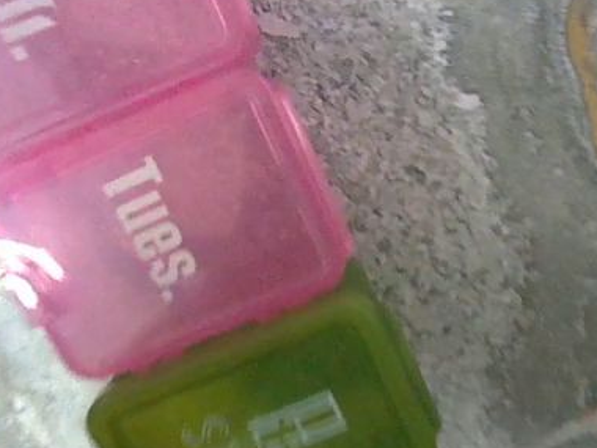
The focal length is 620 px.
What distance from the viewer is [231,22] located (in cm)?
6.8

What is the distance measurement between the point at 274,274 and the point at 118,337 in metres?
0.02

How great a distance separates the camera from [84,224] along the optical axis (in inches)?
2.90

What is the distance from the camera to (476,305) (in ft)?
0.32

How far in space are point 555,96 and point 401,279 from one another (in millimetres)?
36

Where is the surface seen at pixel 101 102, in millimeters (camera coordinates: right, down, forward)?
(-21, -13, 69)

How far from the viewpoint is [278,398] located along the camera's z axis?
0.08m

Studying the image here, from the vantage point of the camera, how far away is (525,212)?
3.68 inches

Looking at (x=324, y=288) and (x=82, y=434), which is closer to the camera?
(x=324, y=288)

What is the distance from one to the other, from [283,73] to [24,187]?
3.9cm

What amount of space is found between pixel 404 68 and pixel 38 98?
49 millimetres

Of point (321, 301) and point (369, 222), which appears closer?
point (321, 301)

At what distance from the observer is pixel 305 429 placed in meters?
0.08

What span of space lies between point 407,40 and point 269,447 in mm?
59

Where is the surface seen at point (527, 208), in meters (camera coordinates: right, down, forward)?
(0.036, -0.002, 0.093)

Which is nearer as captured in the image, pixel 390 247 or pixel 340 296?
pixel 340 296

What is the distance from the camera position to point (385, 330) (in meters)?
0.07

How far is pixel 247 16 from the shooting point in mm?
69

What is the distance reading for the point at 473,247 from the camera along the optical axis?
0.313 feet

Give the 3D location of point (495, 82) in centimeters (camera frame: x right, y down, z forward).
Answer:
(2.9, -2.1, 8.9)
